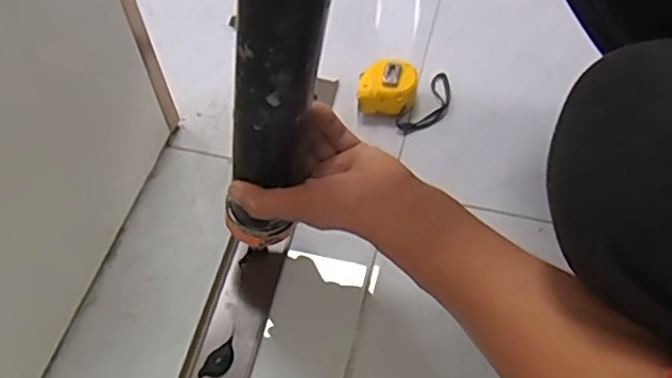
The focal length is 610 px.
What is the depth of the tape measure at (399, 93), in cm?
69.5
